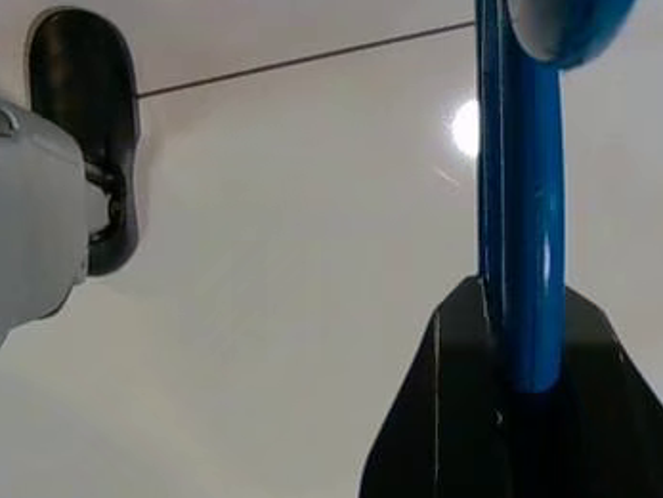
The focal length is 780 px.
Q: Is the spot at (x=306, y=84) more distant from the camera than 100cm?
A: No.
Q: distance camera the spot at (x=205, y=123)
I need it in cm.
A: 58.8cm.
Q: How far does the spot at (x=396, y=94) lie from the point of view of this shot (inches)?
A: Looks like 23.5in.
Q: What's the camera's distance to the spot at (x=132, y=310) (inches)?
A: 24.4in, roughly.
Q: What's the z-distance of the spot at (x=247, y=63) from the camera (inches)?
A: It's about 22.8in away.
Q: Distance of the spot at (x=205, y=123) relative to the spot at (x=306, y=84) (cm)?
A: My estimate is 8.0cm.
